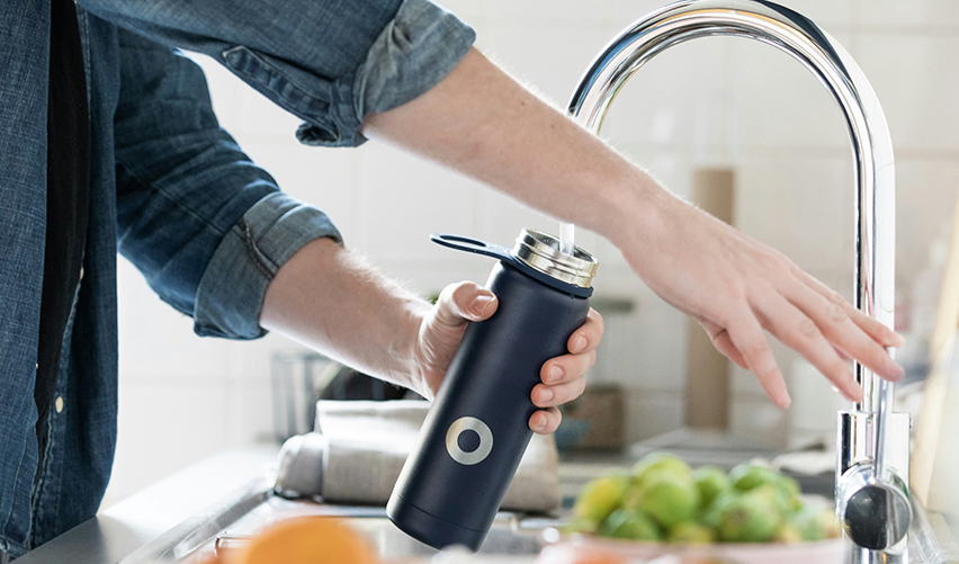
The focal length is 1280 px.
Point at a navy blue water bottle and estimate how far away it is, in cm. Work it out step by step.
Location: (490, 392)
Edge pixels: (427, 543), (553, 236)
Size in pixels = sqrt((553 - 427)^2 + (543 - 236)^2) = 332 px
Actual size ≈ 23.5 cm
Depth = focal length * actual size / size in pixels = 1280 * 23.5 / 332 = 90.6 cm
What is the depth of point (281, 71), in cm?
83.7
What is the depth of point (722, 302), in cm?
82.5
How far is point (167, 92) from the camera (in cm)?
129.5
